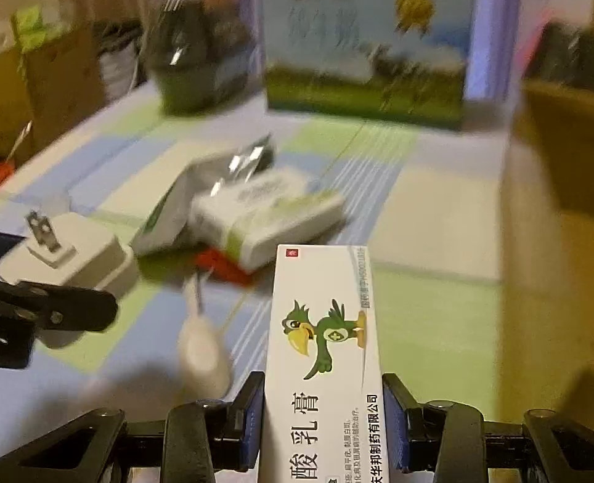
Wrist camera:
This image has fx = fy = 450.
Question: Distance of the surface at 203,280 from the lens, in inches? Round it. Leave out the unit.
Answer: 15

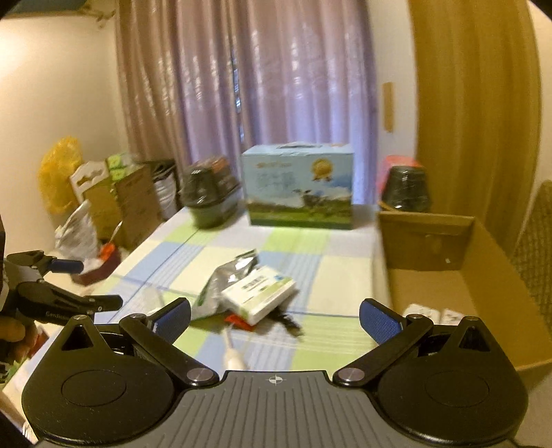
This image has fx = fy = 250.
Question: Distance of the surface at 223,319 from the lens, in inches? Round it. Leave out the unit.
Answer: 17

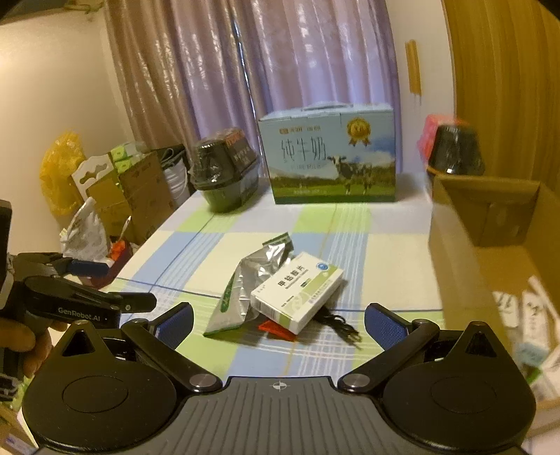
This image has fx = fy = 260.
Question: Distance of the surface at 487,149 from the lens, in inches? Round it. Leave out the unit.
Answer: 21

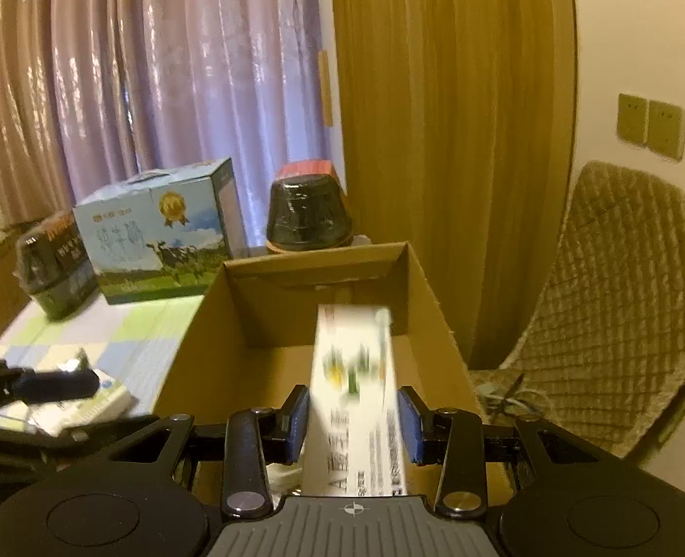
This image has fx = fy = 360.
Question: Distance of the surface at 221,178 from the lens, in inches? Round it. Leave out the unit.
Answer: 22

